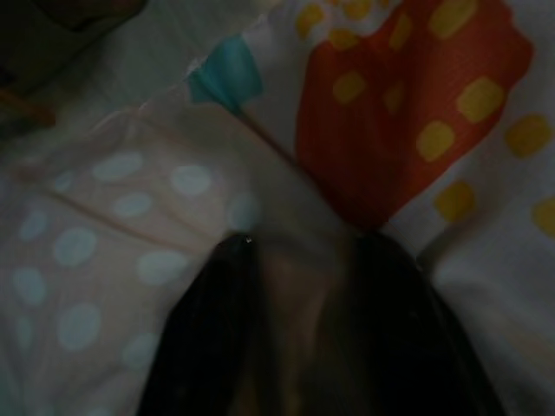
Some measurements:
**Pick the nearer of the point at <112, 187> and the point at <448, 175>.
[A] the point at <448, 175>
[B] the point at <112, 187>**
A

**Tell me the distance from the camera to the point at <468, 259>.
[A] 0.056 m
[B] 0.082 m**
B

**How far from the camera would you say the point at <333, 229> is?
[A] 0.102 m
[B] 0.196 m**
A

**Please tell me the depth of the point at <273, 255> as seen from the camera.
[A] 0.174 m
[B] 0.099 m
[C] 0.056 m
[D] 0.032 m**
B

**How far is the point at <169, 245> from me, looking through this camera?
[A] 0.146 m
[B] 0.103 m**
B

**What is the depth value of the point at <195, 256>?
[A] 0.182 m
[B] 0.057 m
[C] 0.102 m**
C

